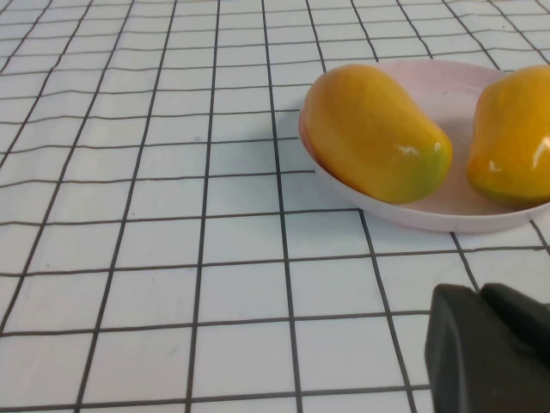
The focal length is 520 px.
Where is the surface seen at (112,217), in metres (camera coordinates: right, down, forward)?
(-0.098, 0.002, 0.319)

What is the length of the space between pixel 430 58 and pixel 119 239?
30.8 centimetres

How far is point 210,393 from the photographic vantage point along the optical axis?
0.757 feet

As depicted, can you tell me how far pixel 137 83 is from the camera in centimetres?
44.0

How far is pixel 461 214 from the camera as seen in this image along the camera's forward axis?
0.302 m

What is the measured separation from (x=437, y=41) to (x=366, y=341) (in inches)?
13.03

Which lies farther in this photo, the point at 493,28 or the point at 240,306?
the point at 493,28

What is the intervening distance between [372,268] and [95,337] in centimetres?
14.6

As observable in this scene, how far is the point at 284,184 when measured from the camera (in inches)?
13.18

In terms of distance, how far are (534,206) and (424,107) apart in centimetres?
12.8

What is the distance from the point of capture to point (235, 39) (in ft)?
1.629

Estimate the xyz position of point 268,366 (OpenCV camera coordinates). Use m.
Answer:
(-0.001, 0.071, 0.239)

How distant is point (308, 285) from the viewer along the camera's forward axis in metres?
0.273

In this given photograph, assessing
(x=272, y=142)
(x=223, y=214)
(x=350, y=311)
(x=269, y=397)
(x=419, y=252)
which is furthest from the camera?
(x=272, y=142)

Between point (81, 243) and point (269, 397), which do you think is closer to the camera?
point (269, 397)

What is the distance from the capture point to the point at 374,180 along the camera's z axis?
288mm

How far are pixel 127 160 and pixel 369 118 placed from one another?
6.74 inches

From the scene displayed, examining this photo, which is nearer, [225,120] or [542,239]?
[542,239]

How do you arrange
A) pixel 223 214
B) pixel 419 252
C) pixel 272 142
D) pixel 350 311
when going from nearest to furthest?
pixel 350 311 < pixel 419 252 < pixel 223 214 < pixel 272 142

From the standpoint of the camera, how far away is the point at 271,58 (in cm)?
46.4

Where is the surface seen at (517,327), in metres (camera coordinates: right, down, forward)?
(0.043, 0.020, 0.091)

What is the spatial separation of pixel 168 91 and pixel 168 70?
36 mm

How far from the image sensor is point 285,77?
0.439 metres
